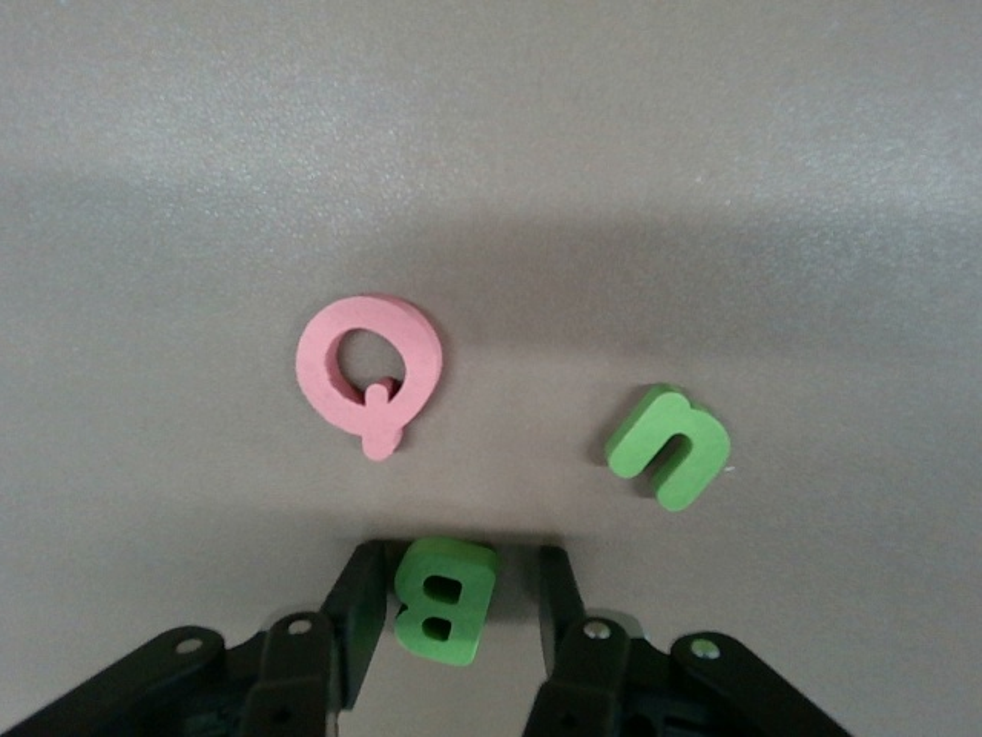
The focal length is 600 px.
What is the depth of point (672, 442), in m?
0.145
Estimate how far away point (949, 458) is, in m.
0.145
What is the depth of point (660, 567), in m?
0.155
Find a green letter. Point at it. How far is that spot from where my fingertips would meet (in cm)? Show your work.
Where the fingertips would meet: pixel (458, 600), depth ≈ 16.4 cm
Green letter: pixel (445, 576), depth ≈ 15.7 cm
Forward = object depth - fingertip depth = 15.7 - 16.4 = -0.7 cm
Right of the fingertips ≈ -0.3 cm
Down from the fingertips ≈ -0.9 cm
Total distance = √(forward² + right² + down²) = √((-0.7)² + (-0.3)² + (-0.9)²) = 1.2 cm
